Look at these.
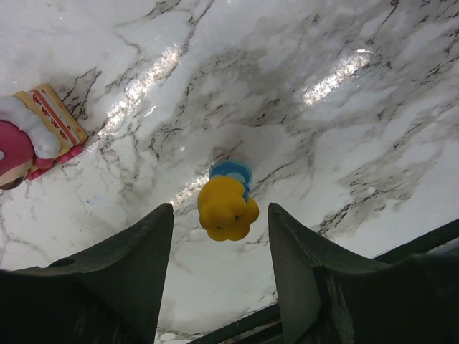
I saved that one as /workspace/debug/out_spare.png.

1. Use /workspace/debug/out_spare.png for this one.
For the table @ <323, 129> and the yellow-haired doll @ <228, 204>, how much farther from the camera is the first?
0.028 meters
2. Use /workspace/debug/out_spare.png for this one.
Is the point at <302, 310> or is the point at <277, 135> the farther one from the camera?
the point at <277, 135>
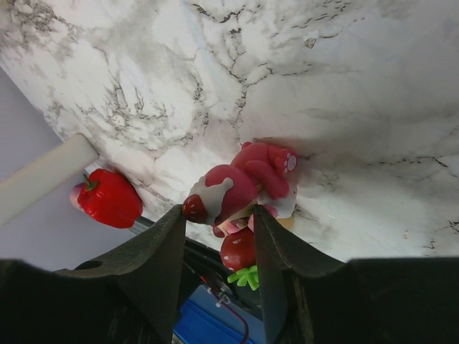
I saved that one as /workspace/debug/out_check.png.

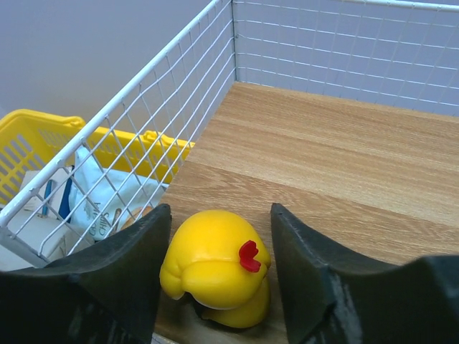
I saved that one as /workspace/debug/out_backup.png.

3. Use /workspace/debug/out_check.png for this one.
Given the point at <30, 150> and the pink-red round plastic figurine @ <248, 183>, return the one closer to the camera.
the pink-red round plastic figurine @ <248, 183>
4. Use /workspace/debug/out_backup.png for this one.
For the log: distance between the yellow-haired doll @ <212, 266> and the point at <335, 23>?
0.177 meters
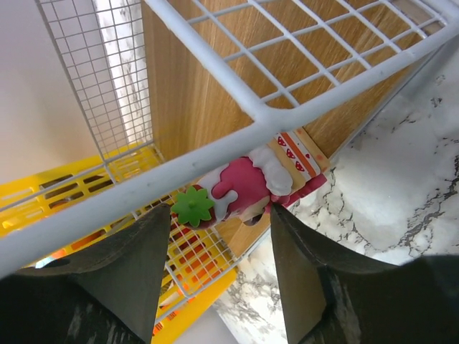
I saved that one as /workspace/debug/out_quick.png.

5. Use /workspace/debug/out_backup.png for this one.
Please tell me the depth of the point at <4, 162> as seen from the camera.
0.510 meters
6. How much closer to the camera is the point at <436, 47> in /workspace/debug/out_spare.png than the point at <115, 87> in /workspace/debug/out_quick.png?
0.311 meters
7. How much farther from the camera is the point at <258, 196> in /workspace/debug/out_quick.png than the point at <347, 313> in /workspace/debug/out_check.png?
0.094 meters
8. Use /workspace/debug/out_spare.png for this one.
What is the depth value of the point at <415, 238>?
0.189 meters
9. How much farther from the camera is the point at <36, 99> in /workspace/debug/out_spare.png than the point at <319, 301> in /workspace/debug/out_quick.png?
0.081 meters
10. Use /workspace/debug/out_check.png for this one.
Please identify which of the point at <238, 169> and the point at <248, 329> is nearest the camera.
the point at <238, 169>
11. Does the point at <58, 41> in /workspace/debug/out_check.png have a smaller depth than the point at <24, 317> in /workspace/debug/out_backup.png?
nope
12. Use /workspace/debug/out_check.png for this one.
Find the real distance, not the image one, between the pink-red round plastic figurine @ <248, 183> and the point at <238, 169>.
0.010 meters
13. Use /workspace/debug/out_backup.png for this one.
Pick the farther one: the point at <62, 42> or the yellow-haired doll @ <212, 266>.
the point at <62, 42>
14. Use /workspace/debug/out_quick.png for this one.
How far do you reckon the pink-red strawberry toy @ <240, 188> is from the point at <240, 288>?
0.353 meters
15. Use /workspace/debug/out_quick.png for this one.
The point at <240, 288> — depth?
0.435 meters
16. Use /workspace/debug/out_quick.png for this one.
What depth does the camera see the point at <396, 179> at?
0.128 meters
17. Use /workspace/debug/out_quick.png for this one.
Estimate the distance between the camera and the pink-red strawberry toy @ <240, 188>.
0.128 meters
